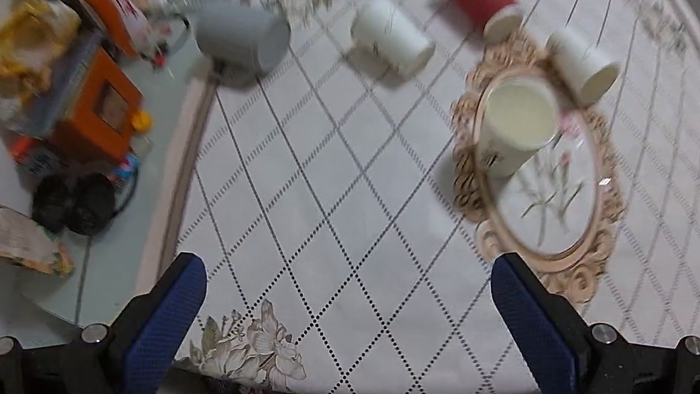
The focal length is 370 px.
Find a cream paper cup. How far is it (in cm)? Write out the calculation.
Position in the image: (381, 28)
Endpoints: (376, 55), (409, 18)
Apparent size = √((409 - 376)² + (55 - 18)²) = 50 px
Physical size ≈ 6.0 cm
Depth = focal length · physical size / apparent size = 370 · 6.0 / 50 = 44.4 cm
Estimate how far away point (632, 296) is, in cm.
29.5
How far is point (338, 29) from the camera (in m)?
0.499
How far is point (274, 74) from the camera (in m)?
0.473
